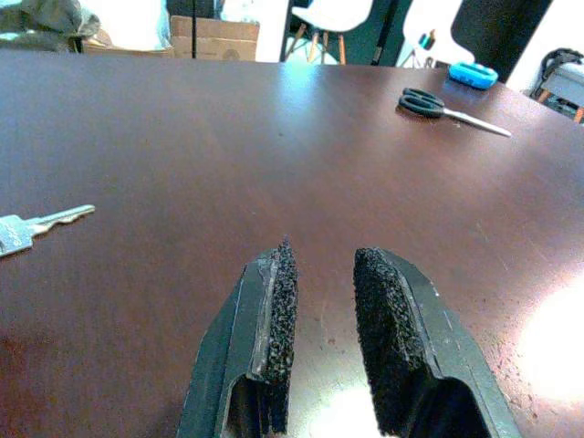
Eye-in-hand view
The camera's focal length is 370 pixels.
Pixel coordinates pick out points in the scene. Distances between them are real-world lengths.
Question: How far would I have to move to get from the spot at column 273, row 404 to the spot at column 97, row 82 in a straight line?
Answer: Roughly 36.6 centimeters in a straight line.

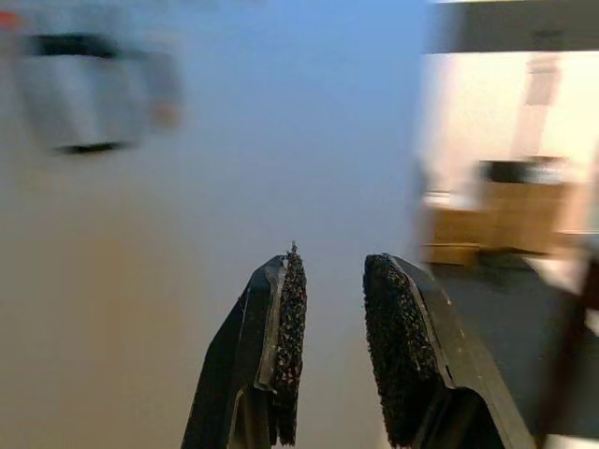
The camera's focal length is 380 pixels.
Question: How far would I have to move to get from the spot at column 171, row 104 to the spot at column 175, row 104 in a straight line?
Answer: Roughly 0.3 centimeters in a straight line.

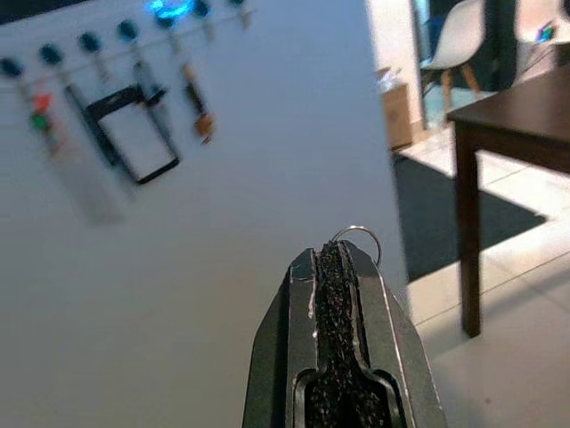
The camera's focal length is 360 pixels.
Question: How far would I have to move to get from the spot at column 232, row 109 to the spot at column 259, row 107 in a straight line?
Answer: Roughly 2.8 centimeters in a straight line.

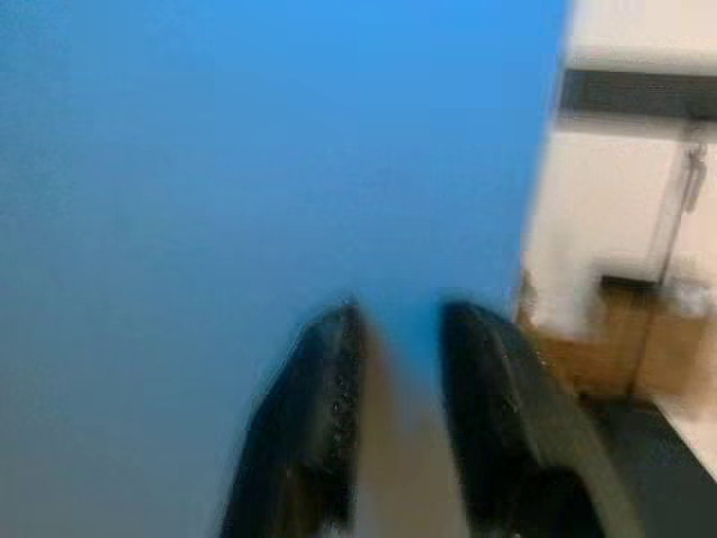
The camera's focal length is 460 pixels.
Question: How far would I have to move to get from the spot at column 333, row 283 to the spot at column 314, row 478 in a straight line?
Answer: Roughly 5.1 centimeters in a straight line.

